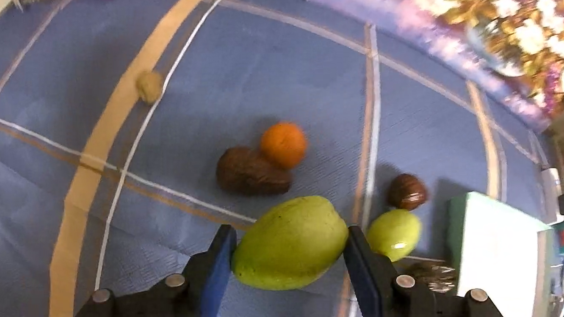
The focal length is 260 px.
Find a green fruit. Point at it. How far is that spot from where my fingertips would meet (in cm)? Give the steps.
Where the fingertips would meet: pixel (285, 229), depth ≈ 13.1 cm
Green fruit: pixel (299, 237), depth ≈ 9.7 cm
Forward = object depth − fingertip depth = 9.7 − 13.1 = -3.4 cm
Right of the fingertips ≈ 0.6 cm
Down from the fingertips ≈ -0.5 cm
Straight-line distance = √(forward² + right² + down²) = √((-3.4)² + 0.6² + (-0.5)²) = 3.5 cm
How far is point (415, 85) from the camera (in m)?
0.289
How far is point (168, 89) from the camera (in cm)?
20.5
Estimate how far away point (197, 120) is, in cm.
20.3
